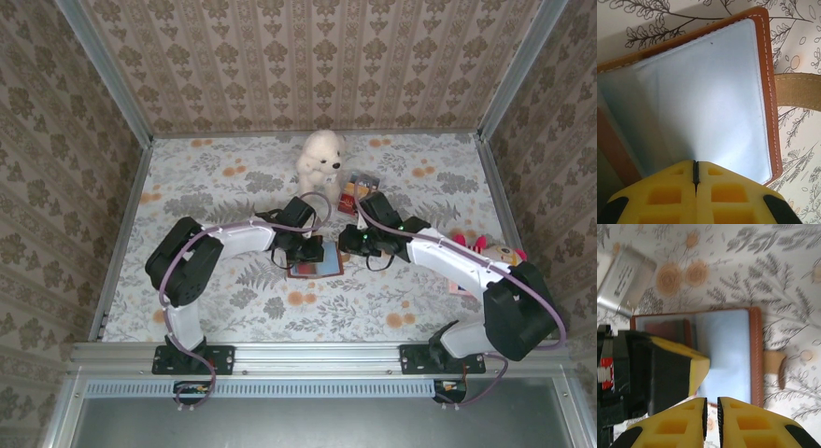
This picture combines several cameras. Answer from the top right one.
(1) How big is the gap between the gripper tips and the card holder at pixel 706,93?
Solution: 35 mm
